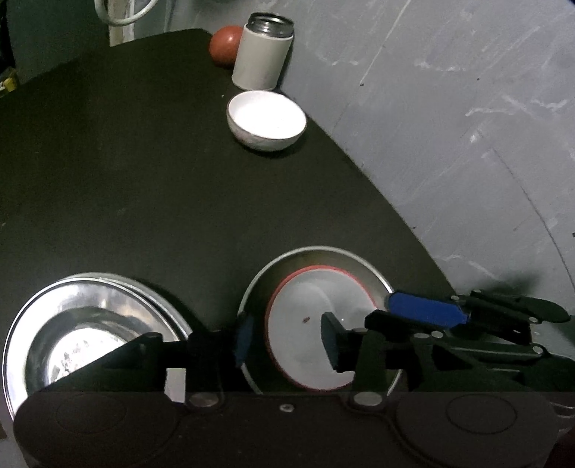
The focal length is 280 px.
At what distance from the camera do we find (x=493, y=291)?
0.827ft

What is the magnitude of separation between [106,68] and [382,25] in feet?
1.305

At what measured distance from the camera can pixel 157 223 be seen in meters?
0.231

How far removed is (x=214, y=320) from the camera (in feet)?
0.681

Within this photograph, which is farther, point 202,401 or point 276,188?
point 276,188

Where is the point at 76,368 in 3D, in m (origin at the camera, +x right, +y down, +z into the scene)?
(-0.157, 0.097, 0.144)

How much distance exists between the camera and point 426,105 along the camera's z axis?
0.237 meters

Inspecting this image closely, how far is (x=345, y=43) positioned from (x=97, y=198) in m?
0.316

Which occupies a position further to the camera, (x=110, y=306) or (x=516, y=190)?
(x=516, y=190)

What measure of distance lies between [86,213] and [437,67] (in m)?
0.361

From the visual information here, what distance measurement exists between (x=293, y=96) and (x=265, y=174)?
16.4 cm

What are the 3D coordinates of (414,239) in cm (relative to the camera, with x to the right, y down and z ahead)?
(15.3, 0.6, 31.3)

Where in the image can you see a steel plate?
(362, 263)

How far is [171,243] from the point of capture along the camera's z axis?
227 mm

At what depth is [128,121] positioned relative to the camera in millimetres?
276

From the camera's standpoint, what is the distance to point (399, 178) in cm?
30.6

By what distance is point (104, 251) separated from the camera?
0.204 meters

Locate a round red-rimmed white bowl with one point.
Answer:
[313,330]
